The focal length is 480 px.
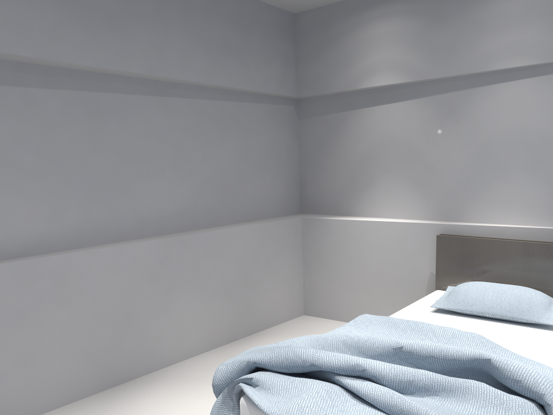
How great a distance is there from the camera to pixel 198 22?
3485 mm

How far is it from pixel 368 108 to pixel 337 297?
1651 mm

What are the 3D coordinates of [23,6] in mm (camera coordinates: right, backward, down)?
(-1342, -2540, -1064)

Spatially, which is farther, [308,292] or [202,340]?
[308,292]

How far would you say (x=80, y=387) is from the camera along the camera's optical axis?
2.90m

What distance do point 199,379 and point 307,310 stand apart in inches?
58.5

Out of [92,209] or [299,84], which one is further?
[299,84]

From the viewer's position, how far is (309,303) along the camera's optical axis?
4356 millimetres

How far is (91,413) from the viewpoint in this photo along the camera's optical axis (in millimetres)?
2740

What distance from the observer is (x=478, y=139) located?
3533 mm

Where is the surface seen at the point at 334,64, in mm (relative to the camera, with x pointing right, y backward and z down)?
(505, -4164, -1242)

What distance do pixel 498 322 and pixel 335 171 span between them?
6.62 ft

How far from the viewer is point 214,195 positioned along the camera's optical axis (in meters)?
3.82

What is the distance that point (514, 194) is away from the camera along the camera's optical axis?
3.40 metres

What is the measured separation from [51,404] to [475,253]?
9.53ft

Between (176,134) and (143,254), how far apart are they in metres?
0.92

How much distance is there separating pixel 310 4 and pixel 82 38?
6.89 feet

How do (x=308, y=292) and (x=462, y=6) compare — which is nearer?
(x=462, y=6)

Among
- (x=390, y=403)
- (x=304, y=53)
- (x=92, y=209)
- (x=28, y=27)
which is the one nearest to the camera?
(x=390, y=403)

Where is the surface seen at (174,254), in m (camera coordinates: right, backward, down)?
(-0.72, -3.35, 0.33)

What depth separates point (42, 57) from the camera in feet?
8.61

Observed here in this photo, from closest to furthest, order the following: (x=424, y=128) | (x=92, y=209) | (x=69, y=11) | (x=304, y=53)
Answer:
(x=69, y=11) → (x=92, y=209) → (x=424, y=128) → (x=304, y=53)

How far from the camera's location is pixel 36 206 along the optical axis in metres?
2.78
